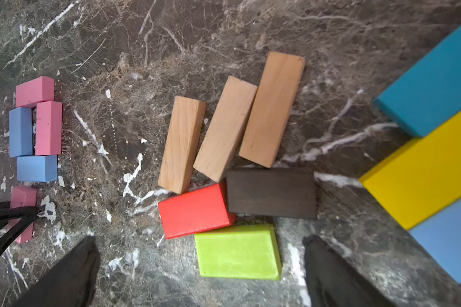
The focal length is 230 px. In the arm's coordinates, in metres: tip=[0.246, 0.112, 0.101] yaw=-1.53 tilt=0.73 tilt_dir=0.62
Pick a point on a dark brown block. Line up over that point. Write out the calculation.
Dark brown block: at (264, 191)
Going straight down, the gripper lands at: (249, 208)
Error right in the image: about 0.012 m
Error up in the image: about 0.013 m
Image right, in the arm's axes = (cos(yaw), sin(yaw)) = (cos(-1.53), sin(-1.53)) = (0.041, -0.999)
Image up, in the arm's axes = (-sin(yaw), cos(yaw)) = (0.999, 0.041)
Move = error right * image right + error up * image up = 0.012 * (0.041, -0.999) + 0.013 * (0.999, 0.041) = (0.013, -0.011) m
Goal = tip + move = (0.246, 0.112) + (0.013, -0.011) = (0.259, 0.101) m
Length of the move = sqrt(0.013^2 + (-0.011)^2) = 0.017 m
Lined up to begin with (within 0.02 m)? 0.017 < 0.02, so yes
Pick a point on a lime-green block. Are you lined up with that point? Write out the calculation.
Lime-green block: at (237, 250)
Going straight down, the gripper lands at: (249, 208)
Error right in the image: about -0.010 m
Error up in the image: about -0.029 m
Image right, in the arm's axes = (cos(yaw), sin(yaw)) = (cos(-1.53), sin(-1.53)) = (0.041, -0.999)
Image up, in the arm's axes = (-sin(yaw), cos(yaw)) = (0.999, 0.041)
Move = error right * image right + error up * image up = -0.010 * (0.041, -0.999) + (-0.029) * (0.999, 0.041) = (-0.029, 0.009) m
Goal = tip + move = (0.246, 0.112) + (-0.029, 0.009) = (0.217, 0.121) m
Length of the move = sqrt((-0.029)^2 + 0.009^2) = 0.030 m
Lined up (within 0.02 m)? 0.030 >= 0.02, so no
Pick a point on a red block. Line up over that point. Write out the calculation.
Red block: at (192, 213)
Going straight down, the gripper lands at: (249, 208)
Error right in the image: about -0.046 m
Error up in the image: about -0.007 m
Image right, in the arm's axes = (cos(yaw), sin(yaw)) = (cos(-1.53), sin(-1.53)) = (0.041, -0.999)
Image up, in the arm's axes = (-sin(yaw), cos(yaw)) = (0.999, 0.041)
Move = error right * image right + error up * image up = -0.046 * (0.041, -0.999) + (-0.007) * (0.999, 0.041) = (-0.009, 0.046) m
Goal = tip + move = (0.246, 0.112) + (-0.009, 0.046) = (0.237, 0.158) m
Length of the move = sqrt((-0.009)^2 + 0.046^2) = 0.047 m
Lined up to begin with (within 0.02 m)? 0.047 >= 0.02, so no
